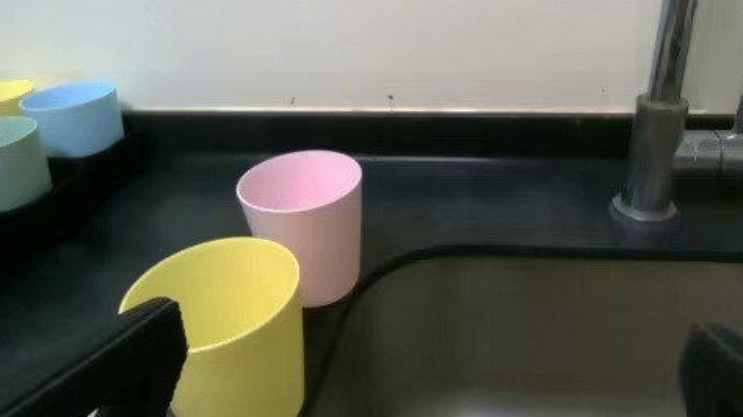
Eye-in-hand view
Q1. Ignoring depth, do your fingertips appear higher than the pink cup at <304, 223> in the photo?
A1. No

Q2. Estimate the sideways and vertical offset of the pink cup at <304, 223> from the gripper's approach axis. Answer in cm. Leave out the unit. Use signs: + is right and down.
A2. -7.7, +10.0

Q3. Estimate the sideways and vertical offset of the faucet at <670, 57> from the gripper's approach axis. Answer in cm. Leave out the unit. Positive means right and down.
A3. +16.3, +3.6

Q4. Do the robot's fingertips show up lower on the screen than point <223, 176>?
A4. Yes

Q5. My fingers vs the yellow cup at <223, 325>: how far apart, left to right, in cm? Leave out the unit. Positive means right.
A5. -11.0

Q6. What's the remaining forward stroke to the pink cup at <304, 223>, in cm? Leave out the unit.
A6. 16.8

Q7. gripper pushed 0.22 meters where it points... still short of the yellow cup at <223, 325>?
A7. No

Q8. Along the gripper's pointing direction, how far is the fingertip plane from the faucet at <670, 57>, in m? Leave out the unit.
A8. 0.282

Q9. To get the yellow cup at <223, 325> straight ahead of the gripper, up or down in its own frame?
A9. down

